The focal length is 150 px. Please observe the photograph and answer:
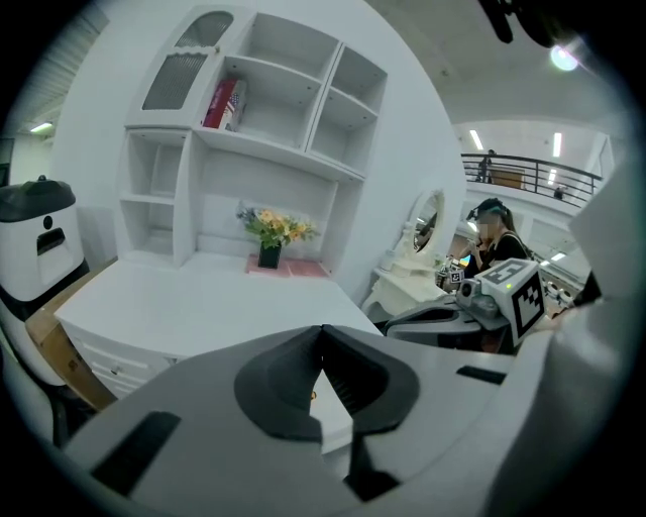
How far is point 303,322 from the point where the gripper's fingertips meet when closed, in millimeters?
374

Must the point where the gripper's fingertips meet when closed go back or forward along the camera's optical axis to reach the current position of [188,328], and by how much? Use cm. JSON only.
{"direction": "forward", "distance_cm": 17.1}

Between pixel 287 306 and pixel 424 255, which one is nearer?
pixel 287 306

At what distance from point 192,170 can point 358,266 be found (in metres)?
1.14

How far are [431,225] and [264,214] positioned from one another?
5.430ft

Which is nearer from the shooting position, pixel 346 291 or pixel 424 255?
pixel 346 291

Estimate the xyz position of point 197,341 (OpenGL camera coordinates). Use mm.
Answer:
(-281, -198, -262)

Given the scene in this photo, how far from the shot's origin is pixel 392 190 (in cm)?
102.2

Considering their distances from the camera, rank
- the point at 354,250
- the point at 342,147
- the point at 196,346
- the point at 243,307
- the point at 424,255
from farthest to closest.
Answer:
the point at 424,255 > the point at 354,250 > the point at 342,147 > the point at 243,307 > the point at 196,346

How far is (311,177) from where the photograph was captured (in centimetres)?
78.0

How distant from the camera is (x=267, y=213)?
1.677 feet

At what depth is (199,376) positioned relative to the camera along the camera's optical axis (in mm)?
42

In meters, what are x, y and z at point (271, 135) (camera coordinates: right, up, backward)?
(-0.245, 0.583, -0.616)

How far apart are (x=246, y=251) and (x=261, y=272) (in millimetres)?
206

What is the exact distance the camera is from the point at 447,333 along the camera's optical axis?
0.12 m

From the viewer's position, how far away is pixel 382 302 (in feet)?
3.66

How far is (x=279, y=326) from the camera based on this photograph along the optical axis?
401 millimetres

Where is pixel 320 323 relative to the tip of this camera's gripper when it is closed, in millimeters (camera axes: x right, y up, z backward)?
(-10, -166, -348)

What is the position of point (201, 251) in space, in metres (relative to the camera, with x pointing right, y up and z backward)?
(-0.609, 0.014, -0.660)

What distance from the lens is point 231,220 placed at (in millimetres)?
705

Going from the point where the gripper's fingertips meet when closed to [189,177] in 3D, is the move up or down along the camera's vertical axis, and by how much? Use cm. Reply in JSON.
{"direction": "up", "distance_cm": 34.5}

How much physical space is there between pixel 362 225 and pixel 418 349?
1.02m

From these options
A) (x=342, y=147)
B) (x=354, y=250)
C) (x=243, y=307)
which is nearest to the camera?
(x=243, y=307)

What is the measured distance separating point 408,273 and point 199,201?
1492 millimetres

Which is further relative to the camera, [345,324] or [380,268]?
[380,268]

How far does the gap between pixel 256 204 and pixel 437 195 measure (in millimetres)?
1589

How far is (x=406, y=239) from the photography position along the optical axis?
1212 millimetres
